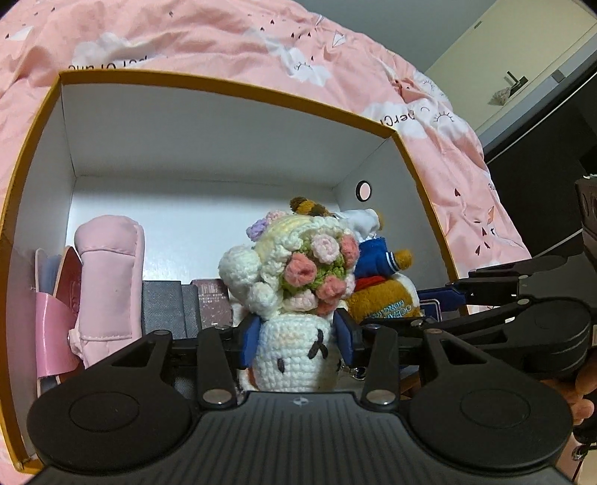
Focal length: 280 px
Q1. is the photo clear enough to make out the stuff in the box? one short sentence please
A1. yeah, it's reasonably sharp and well lit enough to see the things inside.

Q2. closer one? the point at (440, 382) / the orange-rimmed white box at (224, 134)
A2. the point at (440, 382)

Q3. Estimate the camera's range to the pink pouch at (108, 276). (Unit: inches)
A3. 4.2in

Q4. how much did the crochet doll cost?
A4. can't tell from the photo

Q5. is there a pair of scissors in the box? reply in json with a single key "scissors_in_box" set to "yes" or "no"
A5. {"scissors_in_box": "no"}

